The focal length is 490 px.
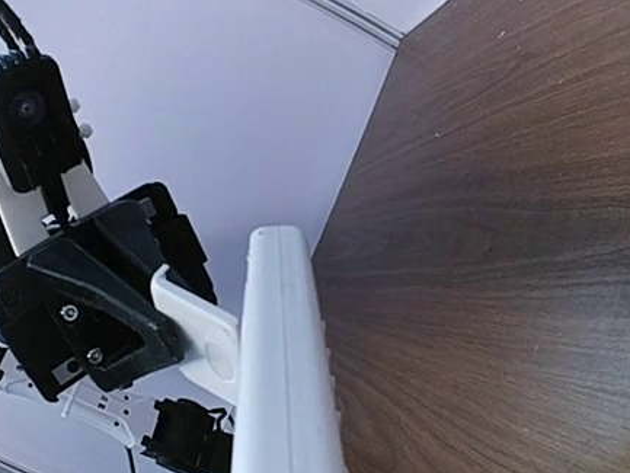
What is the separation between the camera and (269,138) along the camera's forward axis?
0.841m

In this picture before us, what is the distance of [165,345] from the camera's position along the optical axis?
142 mm

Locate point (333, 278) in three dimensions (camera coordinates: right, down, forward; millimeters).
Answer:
(25, 57, 663)

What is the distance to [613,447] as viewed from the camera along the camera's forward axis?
0.652ft

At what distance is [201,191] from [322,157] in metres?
0.221

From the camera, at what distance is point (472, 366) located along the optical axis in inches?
13.11

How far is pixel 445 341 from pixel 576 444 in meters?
0.161

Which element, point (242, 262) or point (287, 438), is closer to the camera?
point (287, 438)

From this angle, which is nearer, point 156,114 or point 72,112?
point 72,112

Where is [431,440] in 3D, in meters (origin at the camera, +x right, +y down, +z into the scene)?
(0.086, 0.146, 0.331)

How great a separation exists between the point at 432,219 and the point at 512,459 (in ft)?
0.888

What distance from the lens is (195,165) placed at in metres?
0.797

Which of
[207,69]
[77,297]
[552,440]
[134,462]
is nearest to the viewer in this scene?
[77,297]

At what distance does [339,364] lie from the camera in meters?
0.526

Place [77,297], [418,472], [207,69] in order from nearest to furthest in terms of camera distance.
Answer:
[77,297] → [418,472] → [207,69]

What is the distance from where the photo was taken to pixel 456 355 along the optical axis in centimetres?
35.5

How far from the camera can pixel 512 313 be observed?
317 millimetres

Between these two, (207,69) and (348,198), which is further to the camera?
(207,69)

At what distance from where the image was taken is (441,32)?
0.686 meters

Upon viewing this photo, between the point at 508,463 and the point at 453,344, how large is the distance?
120 mm

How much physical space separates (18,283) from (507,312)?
296mm

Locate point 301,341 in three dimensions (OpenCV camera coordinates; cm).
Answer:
(-0.2, 1.9, 8.9)

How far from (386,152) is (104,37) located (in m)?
0.524
